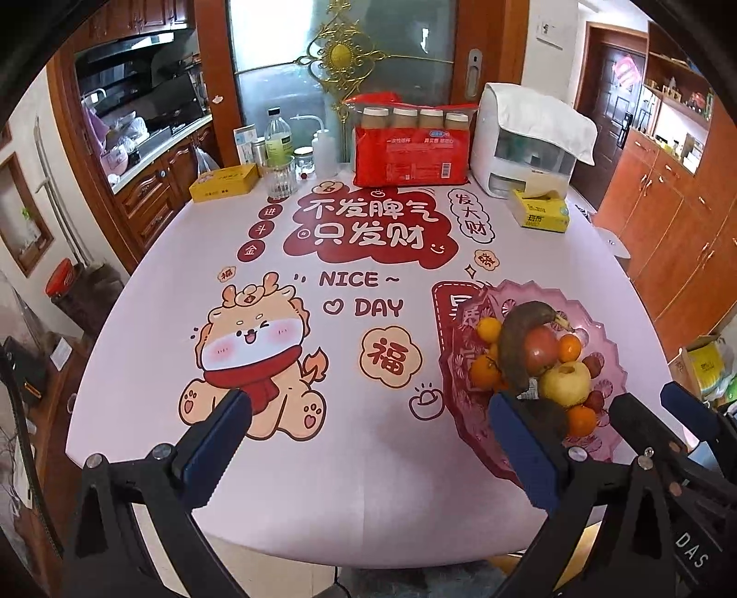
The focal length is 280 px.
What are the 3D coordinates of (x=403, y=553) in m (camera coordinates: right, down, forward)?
(0.038, 0.253, 0.214)

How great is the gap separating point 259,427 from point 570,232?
29.88 inches

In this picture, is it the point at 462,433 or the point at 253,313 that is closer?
the point at 462,433

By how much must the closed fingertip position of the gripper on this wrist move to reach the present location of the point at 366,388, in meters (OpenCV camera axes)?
(0.000, 0.059, 0.205)

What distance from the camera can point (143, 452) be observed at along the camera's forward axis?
0.856 feet

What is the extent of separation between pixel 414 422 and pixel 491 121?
62.4cm

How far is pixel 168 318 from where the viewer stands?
0.400 metres

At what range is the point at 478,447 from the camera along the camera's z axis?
227 mm

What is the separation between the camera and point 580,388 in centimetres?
25.4

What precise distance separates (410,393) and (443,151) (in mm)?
545

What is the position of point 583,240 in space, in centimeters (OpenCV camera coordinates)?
(53.6, -17.6, 53.2)

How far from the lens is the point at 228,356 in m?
0.360

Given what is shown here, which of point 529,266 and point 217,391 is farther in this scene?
point 529,266

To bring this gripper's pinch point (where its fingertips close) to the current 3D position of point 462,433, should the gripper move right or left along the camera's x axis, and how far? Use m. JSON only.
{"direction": "right", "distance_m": 0.089}

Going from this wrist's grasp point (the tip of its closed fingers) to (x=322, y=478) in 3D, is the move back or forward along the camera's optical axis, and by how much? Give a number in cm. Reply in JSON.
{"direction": "forward", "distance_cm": 13.8}

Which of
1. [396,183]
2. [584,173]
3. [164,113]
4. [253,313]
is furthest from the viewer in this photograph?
[584,173]

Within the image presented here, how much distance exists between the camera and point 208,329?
0.388 m

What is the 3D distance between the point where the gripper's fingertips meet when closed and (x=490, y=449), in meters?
0.183

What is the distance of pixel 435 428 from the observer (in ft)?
0.995

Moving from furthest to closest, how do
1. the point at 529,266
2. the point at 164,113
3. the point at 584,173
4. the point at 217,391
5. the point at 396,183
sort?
the point at 584,173 → the point at 164,113 → the point at 396,183 → the point at 529,266 → the point at 217,391

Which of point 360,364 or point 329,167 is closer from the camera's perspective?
point 360,364

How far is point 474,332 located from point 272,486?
0.300 metres

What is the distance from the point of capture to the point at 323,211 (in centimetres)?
57.1

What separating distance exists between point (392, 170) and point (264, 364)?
50.1 cm

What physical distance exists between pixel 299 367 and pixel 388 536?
9.18 inches

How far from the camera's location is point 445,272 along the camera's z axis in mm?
455

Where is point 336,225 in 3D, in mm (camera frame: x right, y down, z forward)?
(-60, -170, 537)
